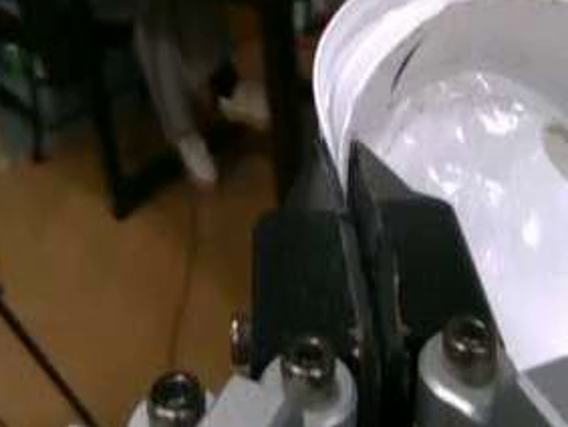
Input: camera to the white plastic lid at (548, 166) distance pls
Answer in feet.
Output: 0.6
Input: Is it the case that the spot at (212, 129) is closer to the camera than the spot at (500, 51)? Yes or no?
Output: no
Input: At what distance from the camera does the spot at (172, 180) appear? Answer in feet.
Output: 7.2
